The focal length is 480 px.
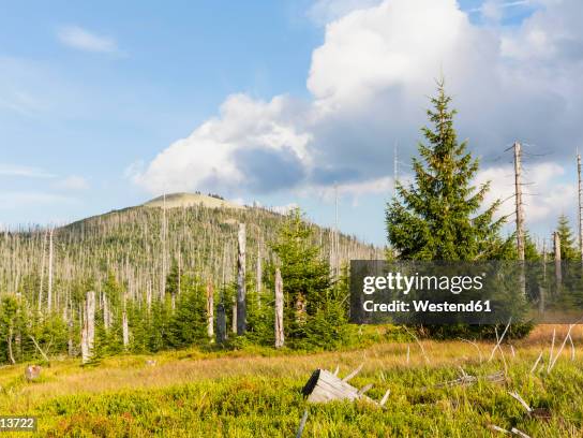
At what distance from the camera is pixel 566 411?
22.1ft

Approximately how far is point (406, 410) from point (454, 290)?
400 inches

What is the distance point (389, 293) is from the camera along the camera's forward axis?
59.1 ft

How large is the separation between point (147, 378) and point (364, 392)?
9.40 metres

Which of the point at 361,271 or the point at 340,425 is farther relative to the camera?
the point at 361,271

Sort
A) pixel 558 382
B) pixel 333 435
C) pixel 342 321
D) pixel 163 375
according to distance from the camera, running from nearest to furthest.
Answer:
pixel 333 435 < pixel 558 382 < pixel 163 375 < pixel 342 321

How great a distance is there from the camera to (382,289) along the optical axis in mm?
18140

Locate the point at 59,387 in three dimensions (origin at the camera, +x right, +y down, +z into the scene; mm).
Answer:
(-7723, 5586, 16030)

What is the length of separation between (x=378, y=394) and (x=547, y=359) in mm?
5835

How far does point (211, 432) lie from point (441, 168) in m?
14.8

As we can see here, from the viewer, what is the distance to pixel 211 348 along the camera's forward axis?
26748 millimetres

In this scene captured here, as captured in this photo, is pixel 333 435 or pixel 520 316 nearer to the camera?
pixel 333 435

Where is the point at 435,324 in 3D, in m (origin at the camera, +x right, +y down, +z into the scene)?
(5.47, 4.01, 18.28)

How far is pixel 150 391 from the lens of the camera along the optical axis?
1087 cm

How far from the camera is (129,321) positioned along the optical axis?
53.8m

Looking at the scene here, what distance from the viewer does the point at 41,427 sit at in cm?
855

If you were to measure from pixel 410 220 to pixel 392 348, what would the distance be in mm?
4956

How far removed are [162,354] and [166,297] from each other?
14603 mm

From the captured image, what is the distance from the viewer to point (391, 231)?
1831cm

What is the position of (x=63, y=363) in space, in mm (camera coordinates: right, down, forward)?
(-15353, 9725, 32466)

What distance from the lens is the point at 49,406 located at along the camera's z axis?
10866 mm

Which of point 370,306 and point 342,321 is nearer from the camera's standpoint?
point 370,306

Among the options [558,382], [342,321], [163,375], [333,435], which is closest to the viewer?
[333,435]
